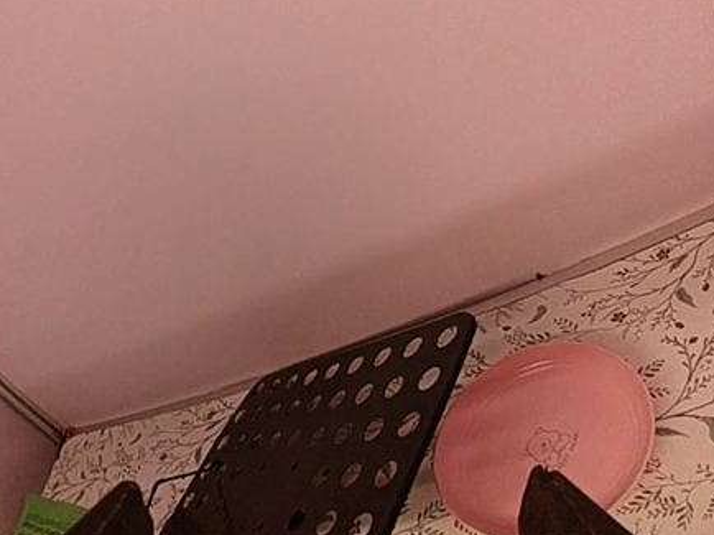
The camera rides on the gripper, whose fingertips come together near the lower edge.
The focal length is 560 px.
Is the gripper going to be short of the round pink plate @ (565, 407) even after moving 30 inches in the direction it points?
no

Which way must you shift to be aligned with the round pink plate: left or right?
right

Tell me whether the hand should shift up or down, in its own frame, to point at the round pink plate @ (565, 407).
down

